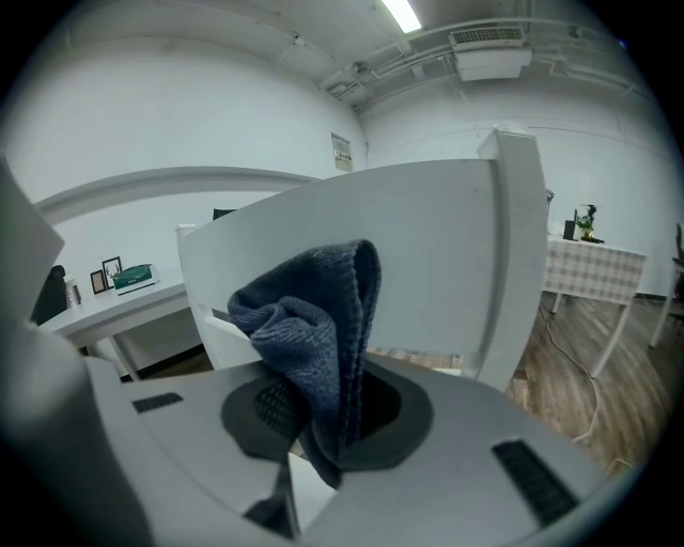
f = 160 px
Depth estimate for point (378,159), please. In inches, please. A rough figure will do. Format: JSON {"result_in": 90}
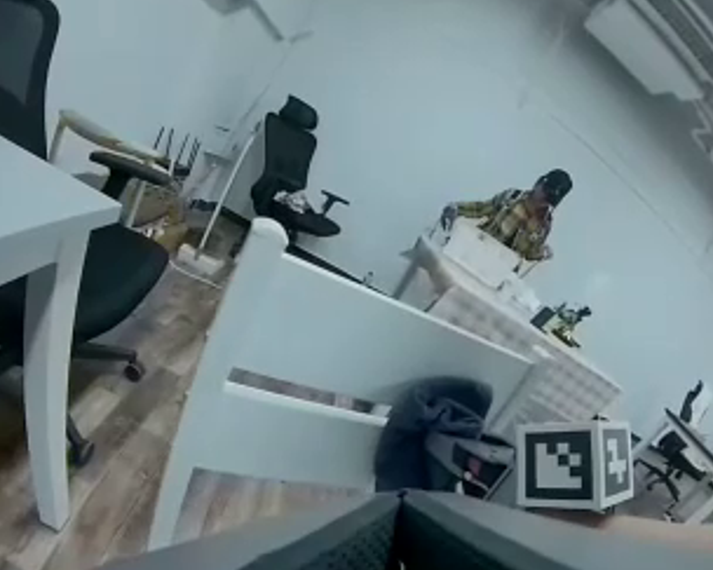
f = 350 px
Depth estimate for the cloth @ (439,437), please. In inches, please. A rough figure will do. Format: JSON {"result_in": 13}
